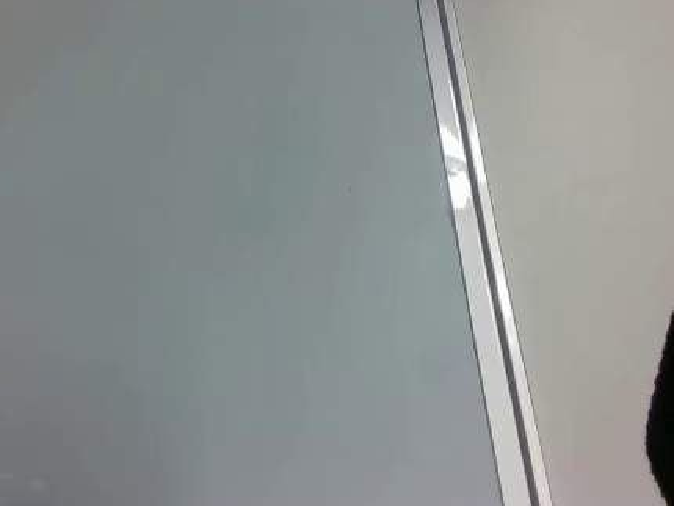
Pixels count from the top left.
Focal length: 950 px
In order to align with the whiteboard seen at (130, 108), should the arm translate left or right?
Left.

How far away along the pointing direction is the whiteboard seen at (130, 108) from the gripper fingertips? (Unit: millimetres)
345 mm.

